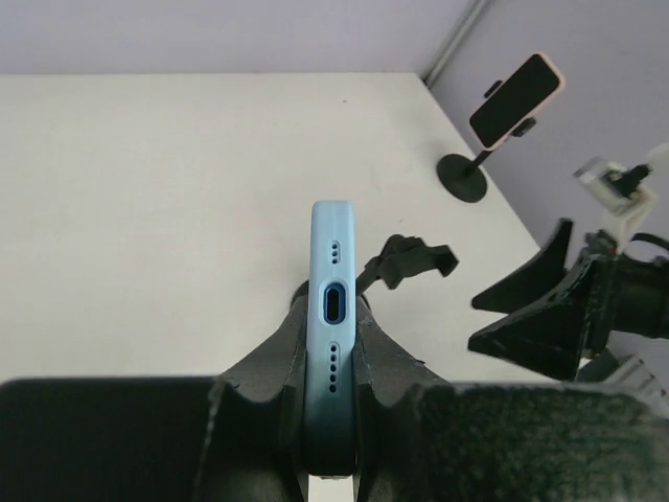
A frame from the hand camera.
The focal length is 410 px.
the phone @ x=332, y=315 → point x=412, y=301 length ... 521 mm
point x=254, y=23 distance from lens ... 645 mm
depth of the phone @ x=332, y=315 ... 108 mm
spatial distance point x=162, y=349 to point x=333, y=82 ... 598 mm
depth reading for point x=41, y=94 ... 543 mm
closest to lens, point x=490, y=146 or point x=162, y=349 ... Point x=162, y=349
